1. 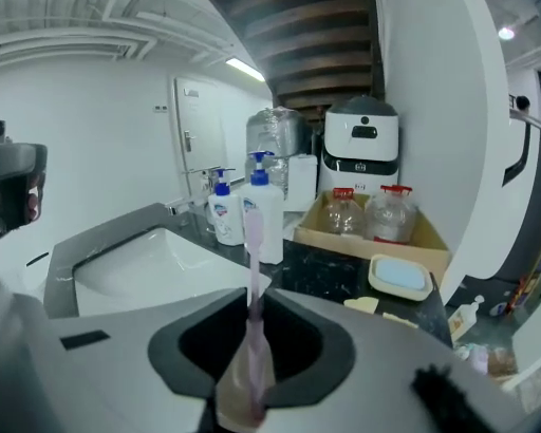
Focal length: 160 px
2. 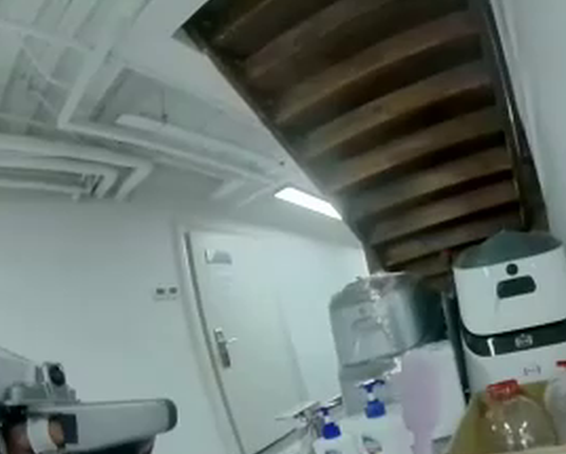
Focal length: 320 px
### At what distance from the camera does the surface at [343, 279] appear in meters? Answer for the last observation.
About 4.47 meters

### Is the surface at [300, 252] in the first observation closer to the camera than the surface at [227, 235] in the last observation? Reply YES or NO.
YES

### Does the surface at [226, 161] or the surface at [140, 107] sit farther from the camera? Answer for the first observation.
The surface at [226, 161]

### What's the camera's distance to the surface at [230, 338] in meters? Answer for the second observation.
About 2.85 meters

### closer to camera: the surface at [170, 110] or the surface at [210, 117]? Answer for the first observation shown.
The surface at [170, 110]

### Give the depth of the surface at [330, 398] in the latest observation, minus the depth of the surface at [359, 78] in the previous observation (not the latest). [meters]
2.01 meters

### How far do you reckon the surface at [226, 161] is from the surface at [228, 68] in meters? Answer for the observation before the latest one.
About 1.98 meters

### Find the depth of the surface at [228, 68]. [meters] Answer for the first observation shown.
About 2.40 meters

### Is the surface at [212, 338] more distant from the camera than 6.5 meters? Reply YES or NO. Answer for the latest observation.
NO

